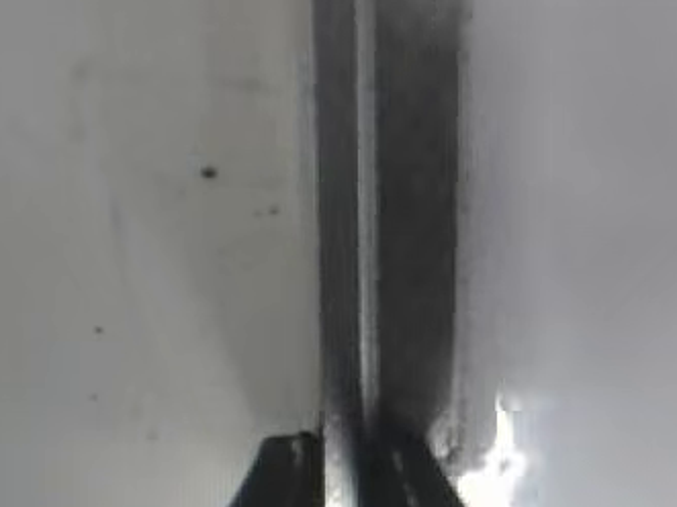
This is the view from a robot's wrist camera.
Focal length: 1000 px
Query: Quick one: depth of the spot at (422, 225)?
Result: 10.7 centimeters
Query: Determine whether the spot at (86, 393) is located at a distance greater than 6 centimeters from the camera.
Result: Yes
Query: Report the point-to-point distance between the spot at (498, 454) and the spot at (422, 225).
Result: 2.9 centimeters
